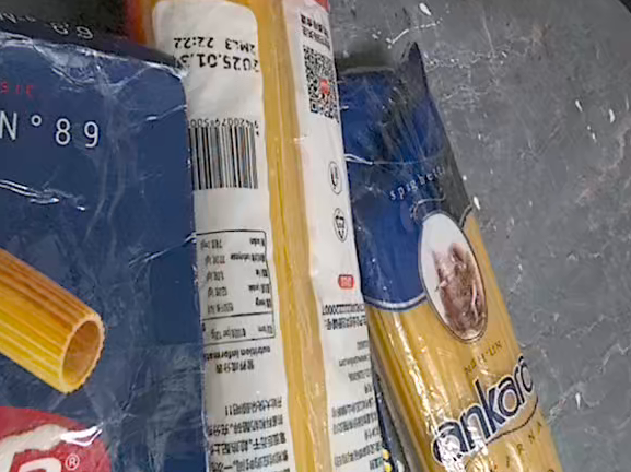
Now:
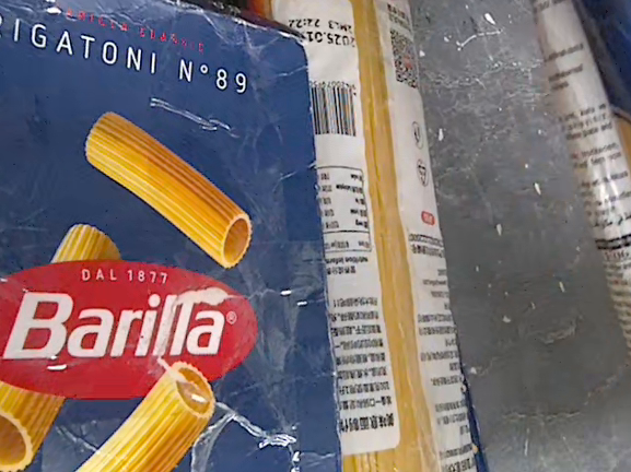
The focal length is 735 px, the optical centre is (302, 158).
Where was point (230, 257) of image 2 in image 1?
[72, 377]
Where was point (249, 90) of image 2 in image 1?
[104, 142]
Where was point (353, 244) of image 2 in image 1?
[252, 330]
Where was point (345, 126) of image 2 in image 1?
[242, 176]
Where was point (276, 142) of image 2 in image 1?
[141, 210]
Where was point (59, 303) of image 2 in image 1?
out of view
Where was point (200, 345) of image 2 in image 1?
out of view
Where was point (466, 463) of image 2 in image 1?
out of view
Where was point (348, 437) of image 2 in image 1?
out of view
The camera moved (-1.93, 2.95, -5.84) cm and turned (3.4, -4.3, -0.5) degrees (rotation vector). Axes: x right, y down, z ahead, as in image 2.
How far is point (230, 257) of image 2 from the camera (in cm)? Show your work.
In image 1: (72, 377)
Lens distortion: small, but non-square pixels can throw off triangulation
Depth by eye ≈ 23.4 cm
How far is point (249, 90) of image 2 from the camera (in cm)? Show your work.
In image 1: (104, 142)
Lens distortion: small
With the camera's turn undone = (104, 142) rotated by (-3.4, 4.3, 0.5) degrees = (162, 184)
Parallax in y = 184 − 90 = 94 px
Pixels from centre = 184 − 158 = 26 px
Depth = (focal length × move down − pixels from centre × move ahead) / parallax = (735 × 2.95 − 26 × (-5.84)) / 94 = (2168.25 − (-151.84)) / 94 = 2320.09 / 94 = 24.7 cm
